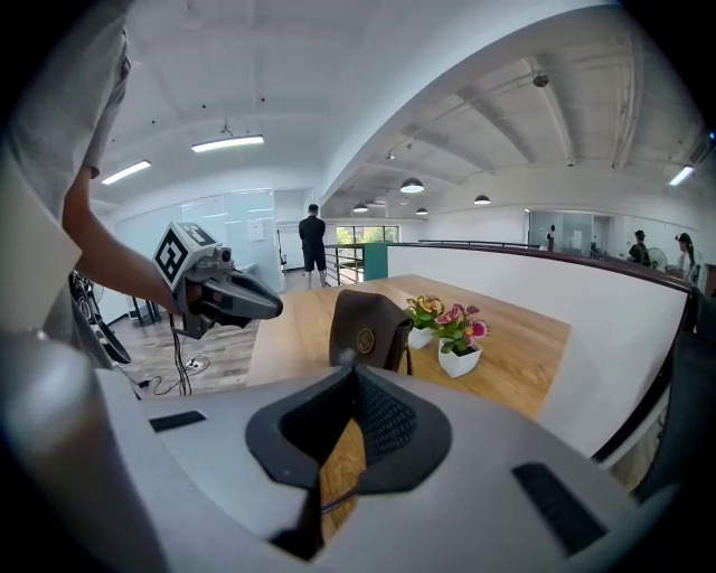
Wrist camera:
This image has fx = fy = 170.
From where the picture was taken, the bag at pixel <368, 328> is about 0.9 ft away.
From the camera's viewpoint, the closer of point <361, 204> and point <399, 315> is point <399, 315>.
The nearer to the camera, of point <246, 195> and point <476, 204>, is point <246, 195>.
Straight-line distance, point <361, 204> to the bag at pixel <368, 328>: 19.2 ft.
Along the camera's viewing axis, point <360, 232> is 18.8 ft out.
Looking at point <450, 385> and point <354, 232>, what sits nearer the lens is point <450, 385>.
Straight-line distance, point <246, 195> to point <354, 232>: 11.4 ft.
